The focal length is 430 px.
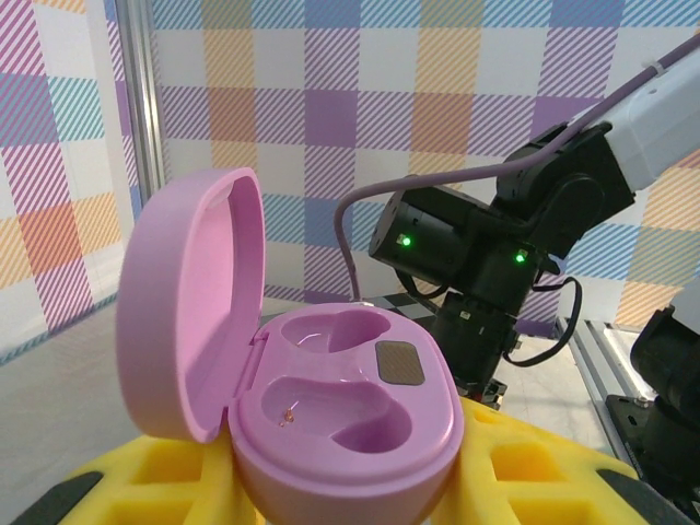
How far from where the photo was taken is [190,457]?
0.07 meters

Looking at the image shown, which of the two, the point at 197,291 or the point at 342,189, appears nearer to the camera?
the point at 197,291

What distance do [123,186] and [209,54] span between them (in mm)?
273

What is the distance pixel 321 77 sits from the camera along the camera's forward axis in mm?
678

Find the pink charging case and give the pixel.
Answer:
[350,427]

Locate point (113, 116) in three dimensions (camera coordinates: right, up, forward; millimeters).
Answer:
(-385, 246, 710)

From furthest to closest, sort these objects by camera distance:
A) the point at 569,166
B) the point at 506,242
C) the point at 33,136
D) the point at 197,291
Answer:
the point at 33,136, the point at 506,242, the point at 569,166, the point at 197,291

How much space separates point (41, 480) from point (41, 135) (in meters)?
0.45

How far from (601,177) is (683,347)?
18.6 cm

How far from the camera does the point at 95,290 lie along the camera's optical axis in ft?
2.34

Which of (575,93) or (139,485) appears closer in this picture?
(139,485)

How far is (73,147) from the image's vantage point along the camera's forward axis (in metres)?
0.64

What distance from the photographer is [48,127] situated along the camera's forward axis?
598mm

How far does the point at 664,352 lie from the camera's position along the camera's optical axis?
1.190ft

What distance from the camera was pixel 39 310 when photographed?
2.018 ft

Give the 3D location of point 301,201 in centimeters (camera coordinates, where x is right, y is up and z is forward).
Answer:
(-7.5, 10.9, 75.6)

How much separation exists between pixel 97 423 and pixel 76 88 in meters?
0.49

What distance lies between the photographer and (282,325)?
0.09m
